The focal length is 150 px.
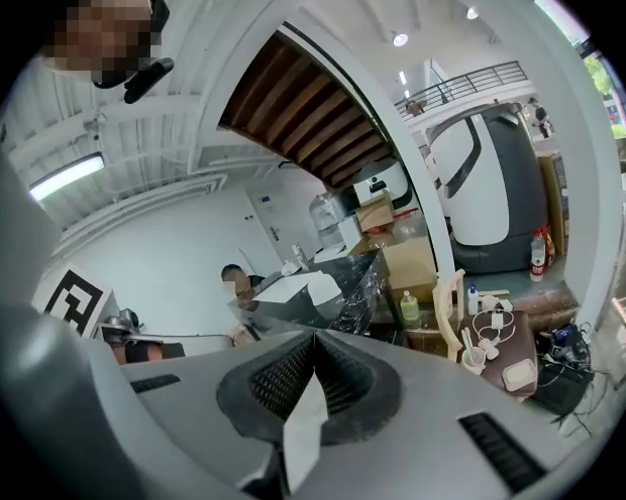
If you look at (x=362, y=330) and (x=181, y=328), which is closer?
(x=362, y=330)

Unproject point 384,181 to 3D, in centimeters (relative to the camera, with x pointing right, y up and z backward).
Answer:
(68.5, 66.3, -133.0)

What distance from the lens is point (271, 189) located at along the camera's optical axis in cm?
351.4

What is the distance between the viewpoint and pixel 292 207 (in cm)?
384.7

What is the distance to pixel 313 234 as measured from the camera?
4171 millimetres

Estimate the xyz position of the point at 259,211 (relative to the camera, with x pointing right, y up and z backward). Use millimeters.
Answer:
(-1151, 850, -3173)

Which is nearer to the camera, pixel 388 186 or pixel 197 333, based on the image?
pixel 388 186

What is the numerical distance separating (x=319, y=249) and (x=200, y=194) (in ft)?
10.092

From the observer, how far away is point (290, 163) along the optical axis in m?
3.382

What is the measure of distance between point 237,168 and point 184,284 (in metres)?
2.284

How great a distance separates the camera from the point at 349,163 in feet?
8.117

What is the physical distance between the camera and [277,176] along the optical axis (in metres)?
3.725

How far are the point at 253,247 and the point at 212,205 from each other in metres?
1.128

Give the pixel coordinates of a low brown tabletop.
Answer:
(517, 347)

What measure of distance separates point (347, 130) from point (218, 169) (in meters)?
2.102

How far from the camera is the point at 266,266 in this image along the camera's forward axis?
295.6 centimetres

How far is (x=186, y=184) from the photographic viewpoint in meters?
1.843

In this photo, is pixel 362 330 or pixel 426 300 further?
pixel 426 300
